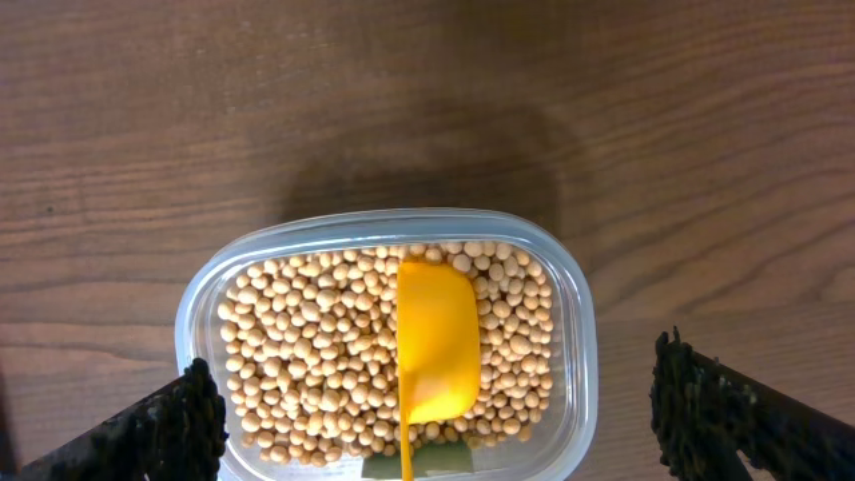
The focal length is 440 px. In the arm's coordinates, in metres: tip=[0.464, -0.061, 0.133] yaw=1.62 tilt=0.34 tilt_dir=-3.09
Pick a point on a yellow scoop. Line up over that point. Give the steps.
Yellow scoop: pixel (438, 340)
Going straight down, the gripper lands at: (423, 314)
Offset right in the picture ≈ 0.006 m
Offset up in the picture ≈ -0.009 m
Picture right, in the arm's axes = (cos(yaw), sin(yaw)) = (cos(1.62), sin(1.62)) = (-0.049, 0.999)
Picture up, in the arm's axes = (-sin(yaw), cos(yaw)) = (-0.999, -0.049)
Move = offset right * picture right + offset up * picture up = 0.006 * (-0.049, 0.999) + (-0.009) * (-0.999, -0.049) = (0.009, 0.006) m
Target = tip + move = (0.464, -0.061) + (0.009, 0.006) = (0.473, -0.055) m
Distance to move = sqrt(0.009^2 + 0.006^2) = 0.011 m
Lined up to begin with (within 0.02 m)? 0.011 < 0.02, so yes
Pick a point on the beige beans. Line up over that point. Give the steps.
Beige beans: pixel (321, 349)
Going straight down, the gripper lands at: (423, 314)
Offset right in the picture ≈ -0.043 m
Offset up in the picture ≈ -0.019 m
Picture right, in the arm's axes = (cos(yaw), sin(yaw)) = (cos(1.62), sin(1.62)) = (-0.049, 0.999)
Picture up, in the arm's axes = (-sin(yaw), cos(yaw)) = (-0.999, -0.049)
Move = offset right * picture right + offset up * picture up = -0.043 * (-0.049, 0.999) + (-0.019) * (-0.999, -0.049) = (0.021, -0.042) m
Target = tip + move = (0.464, -0.061) + (0.021, -0.042) = (0.485, -0.103) m
Distance to move = sqrt(0.021^2 + (-0.042)^2) = 0.047 m
Lined up to begin with (within 0.02 m)? 0.047 >= 0.02, so no
